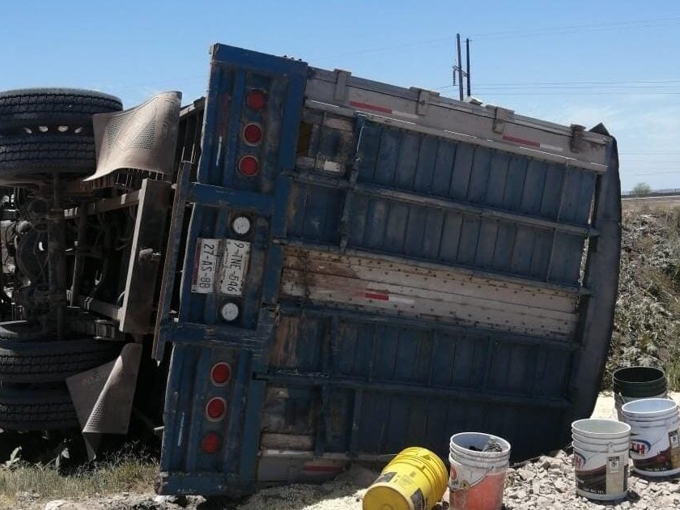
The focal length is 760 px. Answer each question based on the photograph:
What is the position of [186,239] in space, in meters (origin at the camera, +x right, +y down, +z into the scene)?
(-0.99, -0.10, 4.81)

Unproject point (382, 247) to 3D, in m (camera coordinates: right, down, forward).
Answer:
(0.28, -0.05, 4.94)

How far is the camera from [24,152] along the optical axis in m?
5.87

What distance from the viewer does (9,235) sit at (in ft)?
28.4

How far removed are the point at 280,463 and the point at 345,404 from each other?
1.85ft

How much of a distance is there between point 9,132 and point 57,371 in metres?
1.97

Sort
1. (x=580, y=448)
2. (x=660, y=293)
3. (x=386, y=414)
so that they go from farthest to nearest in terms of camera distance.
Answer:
1. (x=660, y=293)
2. (x=386, y=414)
3. (x=580, y=448)

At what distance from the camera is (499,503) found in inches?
165

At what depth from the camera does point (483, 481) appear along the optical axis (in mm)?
4152

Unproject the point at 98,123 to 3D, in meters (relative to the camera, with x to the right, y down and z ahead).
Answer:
(-1.89, -1.03, 5.84)

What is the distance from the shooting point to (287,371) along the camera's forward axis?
478 centimetres

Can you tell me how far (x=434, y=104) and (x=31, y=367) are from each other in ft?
11.8

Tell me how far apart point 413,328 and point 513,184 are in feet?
4.06

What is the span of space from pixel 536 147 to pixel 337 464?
2.58 meters

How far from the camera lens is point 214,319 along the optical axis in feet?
15.0

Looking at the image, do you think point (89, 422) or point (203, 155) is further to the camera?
point (89, 422)

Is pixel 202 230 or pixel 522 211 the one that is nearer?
pixel 202 230

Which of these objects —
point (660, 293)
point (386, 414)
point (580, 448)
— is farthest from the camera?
point (660, 293)

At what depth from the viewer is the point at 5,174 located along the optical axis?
5935 millimetres

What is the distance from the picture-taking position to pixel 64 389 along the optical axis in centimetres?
577

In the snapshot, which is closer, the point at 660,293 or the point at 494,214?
the point at 494,214

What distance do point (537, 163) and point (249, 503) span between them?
9.88ft

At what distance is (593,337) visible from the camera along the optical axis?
223 inches
